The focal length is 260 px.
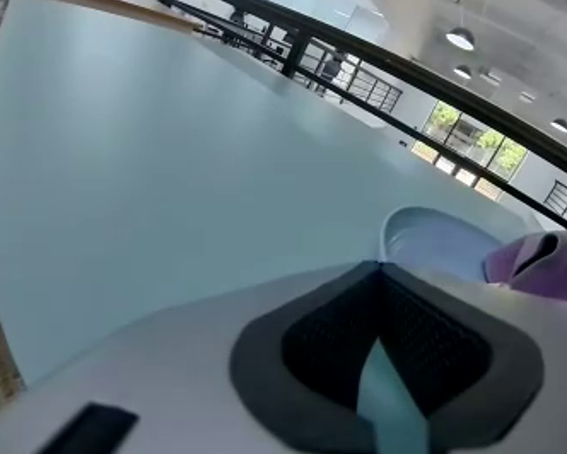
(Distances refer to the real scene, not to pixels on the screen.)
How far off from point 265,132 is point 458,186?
51.8 cm

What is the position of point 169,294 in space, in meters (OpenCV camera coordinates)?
(-0.064, 0.039, 0.157)

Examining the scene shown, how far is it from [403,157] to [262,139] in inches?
16.14

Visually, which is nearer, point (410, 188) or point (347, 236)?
point (347, 236)

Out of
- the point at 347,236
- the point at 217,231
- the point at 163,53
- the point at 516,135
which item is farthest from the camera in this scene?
the point at 516,135

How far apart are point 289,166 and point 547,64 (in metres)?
6.686

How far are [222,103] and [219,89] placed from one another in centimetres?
7.1

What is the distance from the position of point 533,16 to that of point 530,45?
0.927 meters

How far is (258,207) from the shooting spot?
24.9cm

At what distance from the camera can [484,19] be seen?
300.1 cm

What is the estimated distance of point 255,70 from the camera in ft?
2.406

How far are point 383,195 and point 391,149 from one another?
0.326 meters

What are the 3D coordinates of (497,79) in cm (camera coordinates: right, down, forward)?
(526.3, -349.8, 418.4)

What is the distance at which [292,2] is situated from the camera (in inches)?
176.20

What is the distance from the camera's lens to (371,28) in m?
4.039

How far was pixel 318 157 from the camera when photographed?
0.390 meters

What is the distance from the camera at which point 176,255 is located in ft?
0.585

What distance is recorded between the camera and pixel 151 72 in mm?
387

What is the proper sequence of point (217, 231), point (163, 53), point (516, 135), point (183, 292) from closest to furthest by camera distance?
point (183, 292) < point (217, 231) < point (163, 53) < point (516, 135)

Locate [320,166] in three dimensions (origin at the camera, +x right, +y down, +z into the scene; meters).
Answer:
(0.051, -0.086, 0.368)

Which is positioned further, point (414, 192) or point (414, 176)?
point (414, 176)

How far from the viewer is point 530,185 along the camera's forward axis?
4.165m
